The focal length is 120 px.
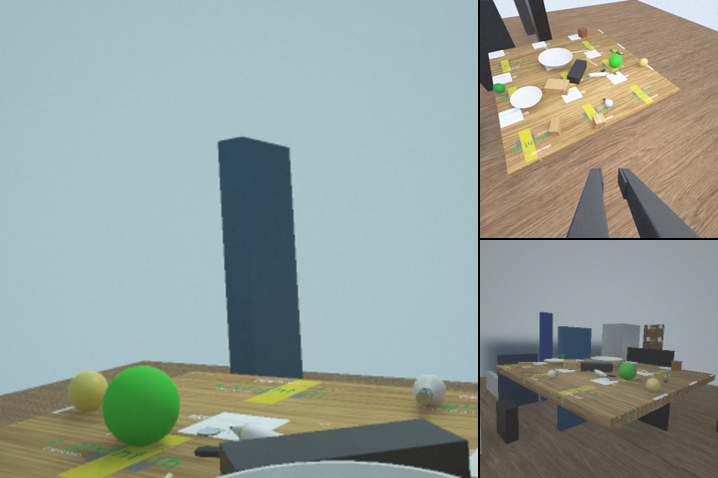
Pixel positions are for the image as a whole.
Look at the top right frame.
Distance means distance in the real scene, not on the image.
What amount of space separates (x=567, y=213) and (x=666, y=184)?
951mm

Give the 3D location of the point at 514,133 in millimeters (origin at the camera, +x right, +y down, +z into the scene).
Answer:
(-297, 50, 399)

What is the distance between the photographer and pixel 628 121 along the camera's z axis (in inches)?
61.68

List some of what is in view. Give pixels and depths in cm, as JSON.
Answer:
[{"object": "bowl", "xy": [526, 97], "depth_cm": 48.8}, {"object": "ball", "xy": [498, 87], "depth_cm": 46.6}, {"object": "box", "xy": [557, 87], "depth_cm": 49.1}, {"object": "bulb", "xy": [608, 102], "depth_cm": 47.4}, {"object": "marker", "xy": [597, 74], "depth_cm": 59.1}, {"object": "block", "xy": [598, 121], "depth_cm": 41.2}]

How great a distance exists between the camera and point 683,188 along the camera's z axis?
3.892ft

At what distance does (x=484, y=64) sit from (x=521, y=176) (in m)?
1.46

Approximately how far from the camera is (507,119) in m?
0.43

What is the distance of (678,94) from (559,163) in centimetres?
194.9

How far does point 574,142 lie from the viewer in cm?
40.6

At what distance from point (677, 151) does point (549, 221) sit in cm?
143.0

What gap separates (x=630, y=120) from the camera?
157.7cm

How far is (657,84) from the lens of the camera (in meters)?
0.60

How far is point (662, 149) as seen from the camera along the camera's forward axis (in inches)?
54.72

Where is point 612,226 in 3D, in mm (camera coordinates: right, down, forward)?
(102, 871, 977)

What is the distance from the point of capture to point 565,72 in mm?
604
